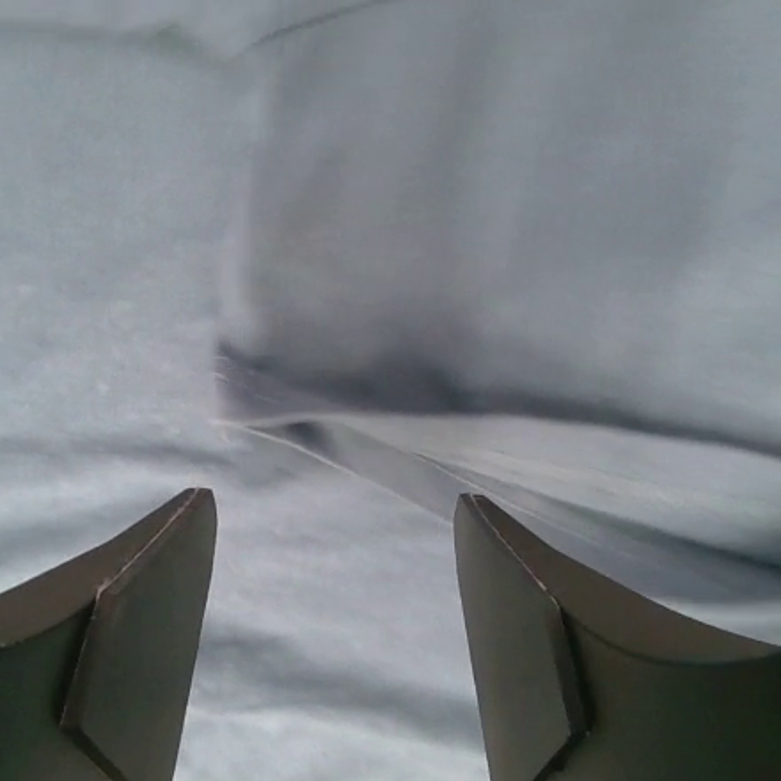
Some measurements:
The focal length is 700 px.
**Question:** You're trying to reach the cloth located at 567,261. Move left or right?
**Answer:** right

**Question:** the depth at the cloth located at 567,261 in cm? Just the number.
**Answer:** 17.6

